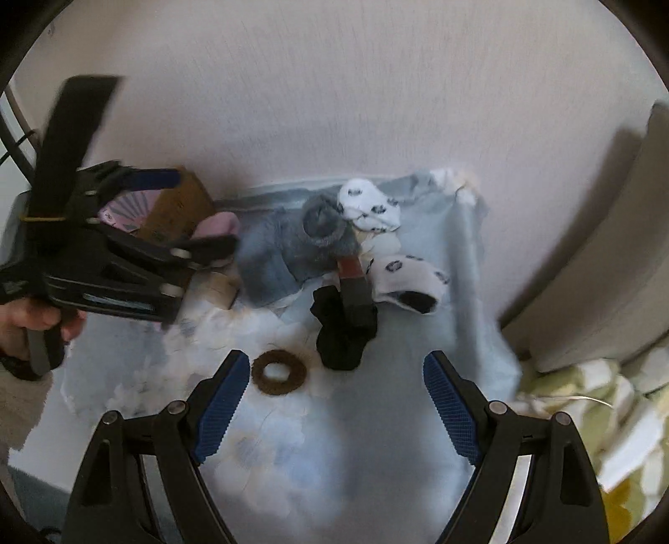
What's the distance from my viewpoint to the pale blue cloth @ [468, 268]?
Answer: ~198 mm
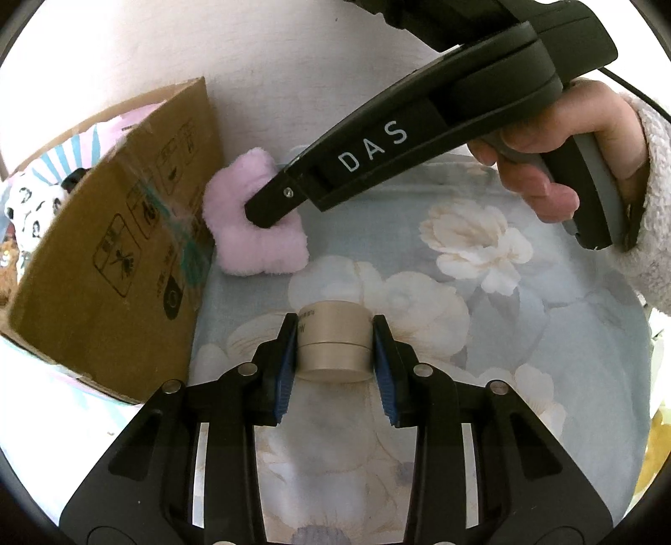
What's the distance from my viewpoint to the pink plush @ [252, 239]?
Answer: ~146 mm
